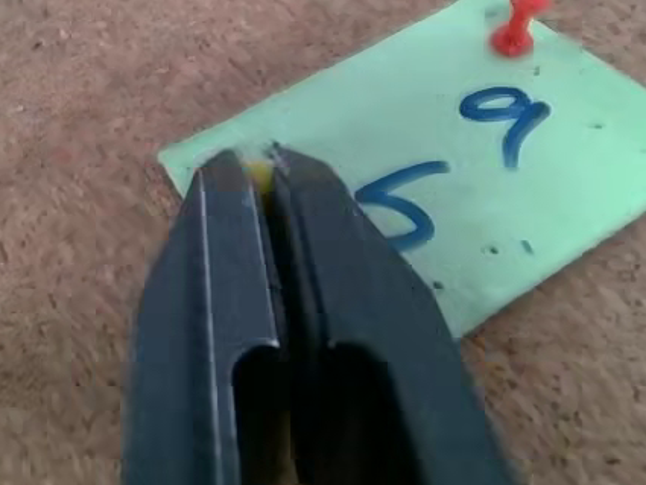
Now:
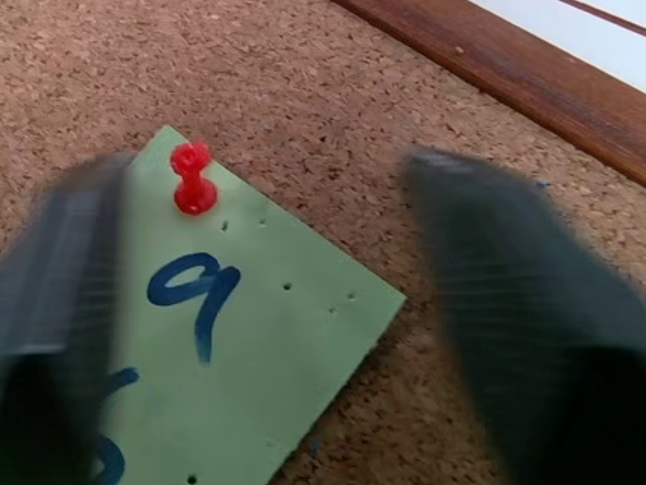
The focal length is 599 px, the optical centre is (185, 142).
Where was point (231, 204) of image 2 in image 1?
[545, 54]
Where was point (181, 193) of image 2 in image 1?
[500, 36]
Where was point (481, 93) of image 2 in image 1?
out of view
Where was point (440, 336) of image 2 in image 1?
out of view
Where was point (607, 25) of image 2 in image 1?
out of view
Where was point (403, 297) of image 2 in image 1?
out of view
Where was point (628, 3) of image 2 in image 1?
out of view
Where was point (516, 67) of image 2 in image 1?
out of view
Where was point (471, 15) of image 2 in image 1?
out of view
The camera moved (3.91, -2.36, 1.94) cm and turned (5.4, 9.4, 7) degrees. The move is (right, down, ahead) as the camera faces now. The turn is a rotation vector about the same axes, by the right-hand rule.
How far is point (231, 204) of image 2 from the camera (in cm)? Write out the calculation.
In image 1: (545, 54)
Lens distortion: small
Without the rotation = (545, 54) rotated by (-5.4, -9.4, -7) degrees = (411, 82)
Parallax in x = 411 - 231 = 180 px
Pixels from centre = 411 - 185 = 226 px
Depth = (focal length × move right - pixels from centre × move ahead) / parallax = (599 × 3.91 - 226 × 1.94) / 180 = (2342.09 - 438.44) / 180 = 1903.65 / 180 = 10.6 cm
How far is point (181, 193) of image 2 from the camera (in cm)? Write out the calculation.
In image 1: (500, 36)
Lens distortion: small
Without the rotation = (500, 36) rotated by (-5.4, -9.4, -7) degrees = (370, 70)
Parallax in x = 370 - 181 = 189 px
Pixels from centre = 370 - 185 = 185 px
Depth = (focal length × move right - pixels from centre × move ahead) / parallax = (599 × 3.91 - 185 × 1.94) / 189 = (2342.09 - 358.9) / 189 = 1983.19 / 189 = 10.5 cm
